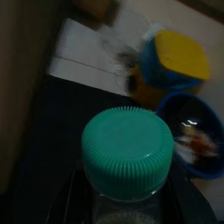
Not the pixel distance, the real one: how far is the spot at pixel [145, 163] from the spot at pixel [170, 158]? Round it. 1 cm.
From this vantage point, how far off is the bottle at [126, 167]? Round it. 6 cm.
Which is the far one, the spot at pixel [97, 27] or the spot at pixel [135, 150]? The spot at pixel [97, 27].
